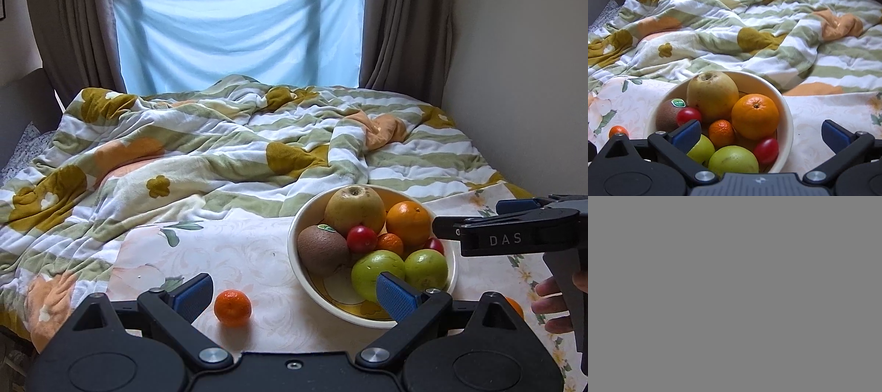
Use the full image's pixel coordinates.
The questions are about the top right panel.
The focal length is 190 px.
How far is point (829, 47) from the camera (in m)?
0.67
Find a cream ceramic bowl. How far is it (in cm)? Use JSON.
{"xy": [786, 123], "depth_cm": 21.7}
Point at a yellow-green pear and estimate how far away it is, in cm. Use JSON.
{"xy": [713, 95], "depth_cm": 22.7}
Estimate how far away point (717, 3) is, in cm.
84.1
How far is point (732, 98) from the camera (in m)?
0.24
